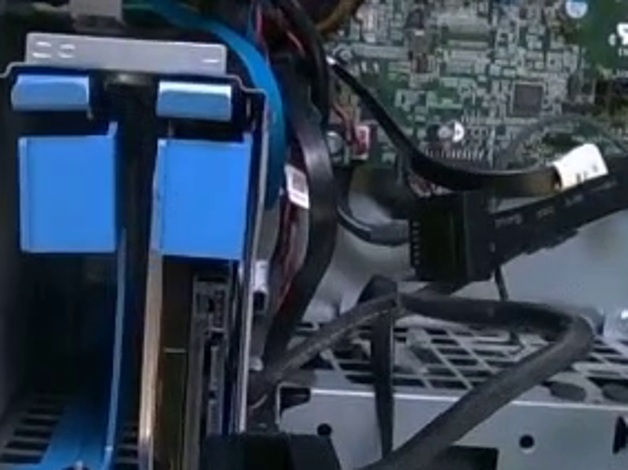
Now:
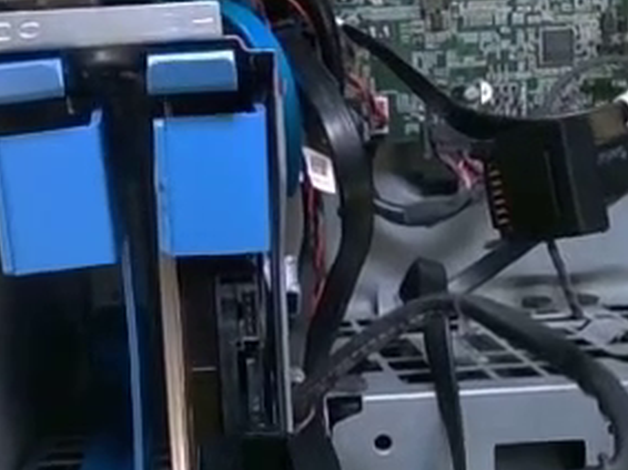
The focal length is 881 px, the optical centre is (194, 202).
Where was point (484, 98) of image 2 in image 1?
[456, 138]
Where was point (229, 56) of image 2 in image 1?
[227, 92]
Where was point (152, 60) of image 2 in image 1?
[163, 87]
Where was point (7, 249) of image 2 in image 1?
[27, 231]
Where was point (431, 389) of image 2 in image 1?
[371, 389]
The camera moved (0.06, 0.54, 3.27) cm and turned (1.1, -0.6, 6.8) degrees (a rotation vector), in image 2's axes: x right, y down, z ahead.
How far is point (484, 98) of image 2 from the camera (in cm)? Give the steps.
Same point in image 1: (456, 138)
Lens distortion: small
Corrected for the turn = (456, 138) rotated by (-1.1, 0.6, -6.8) degrees = (457, 124)
Parallax in x = 457 - 484 = -27 px
Pixels from centre = 457 - 194 = 263 px
Depth = (focal length * move right - pixels from centre * move ahead) / parallax = (881 * 0.06 - 263 * 3.27) / (-27) = (52.86 - 860.01) / (-27) = -807.15 / (-27) = 29.9 cm
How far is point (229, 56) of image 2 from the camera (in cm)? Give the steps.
Same point in image 1: (227, 92)
Lens distortion: small
Corrected for the turn = (227, 92) rotated by (-1.1, 0.6, -6.8) degrees = (224, 105)
Parallax in y = 105 - 56 = 49 px
Pixels from centre = 105 - 202 = -97 px
Depth = (focal length * move down - pixels from centre * move ahead) / parallax = (881 * 0.54 - (-97) * 3.27) / 49 = (475.74 - (-317.19)) / 49 = 792.93 / 49 = 16.2 cm
